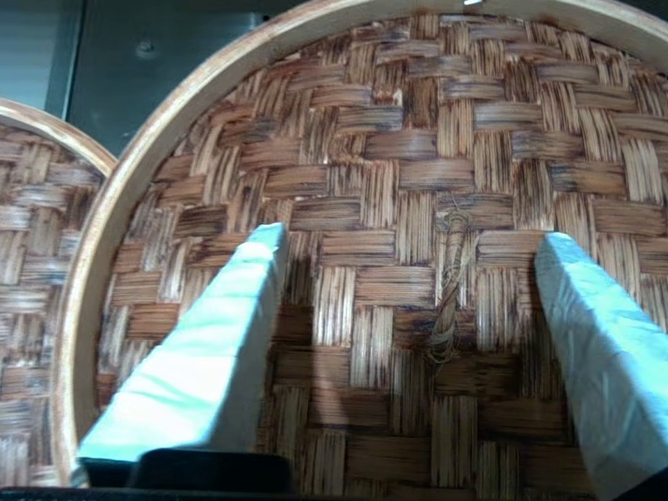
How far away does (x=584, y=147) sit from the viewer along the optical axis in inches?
6.23

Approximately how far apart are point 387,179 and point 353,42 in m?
0.08

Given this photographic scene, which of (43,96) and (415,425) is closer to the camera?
(415,425)

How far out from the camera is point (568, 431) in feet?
0.42

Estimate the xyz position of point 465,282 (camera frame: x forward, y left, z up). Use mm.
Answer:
(147, -44, -11)

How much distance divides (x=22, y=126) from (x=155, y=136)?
9.8cm

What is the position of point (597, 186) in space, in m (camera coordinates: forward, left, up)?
(0.152, -0.093, 0.023)

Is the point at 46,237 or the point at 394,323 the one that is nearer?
the point at 394,323

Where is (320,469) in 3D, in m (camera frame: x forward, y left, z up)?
(0.139, 0.004, -0.067)

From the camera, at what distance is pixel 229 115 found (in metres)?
0.20

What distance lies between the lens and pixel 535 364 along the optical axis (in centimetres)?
13.5

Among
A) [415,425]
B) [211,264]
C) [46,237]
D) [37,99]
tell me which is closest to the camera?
[415,425]

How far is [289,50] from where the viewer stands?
211 mm

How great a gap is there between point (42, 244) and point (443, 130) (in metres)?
0.19

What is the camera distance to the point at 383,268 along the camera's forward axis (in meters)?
0.15

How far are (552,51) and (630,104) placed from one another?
0.04m

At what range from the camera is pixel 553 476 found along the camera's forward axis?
0.13m

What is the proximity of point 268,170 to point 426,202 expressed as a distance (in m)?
0.06

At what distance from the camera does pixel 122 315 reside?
180 millimetres

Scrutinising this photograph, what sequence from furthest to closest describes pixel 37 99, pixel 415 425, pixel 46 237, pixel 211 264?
pixel 37 99 > pixel 46 237 > pixel 211 264 > pixel 415 425

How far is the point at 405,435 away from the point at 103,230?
0.14 meters

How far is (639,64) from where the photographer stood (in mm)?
176

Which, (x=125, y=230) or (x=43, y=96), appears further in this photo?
(x=43, y=96)
